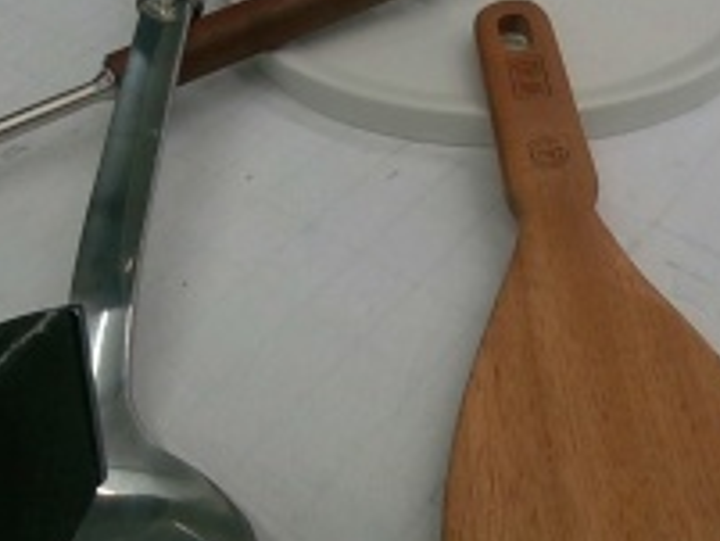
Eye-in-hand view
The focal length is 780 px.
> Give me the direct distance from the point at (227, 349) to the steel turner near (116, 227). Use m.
0.041 m.
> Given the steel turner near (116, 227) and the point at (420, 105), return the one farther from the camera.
The point at (420, 105).
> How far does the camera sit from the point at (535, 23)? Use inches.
9.8 in.
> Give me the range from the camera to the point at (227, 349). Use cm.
19.6 cm.
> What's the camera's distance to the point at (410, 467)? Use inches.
6.7 in.
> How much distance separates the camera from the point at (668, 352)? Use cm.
16.8 cm.
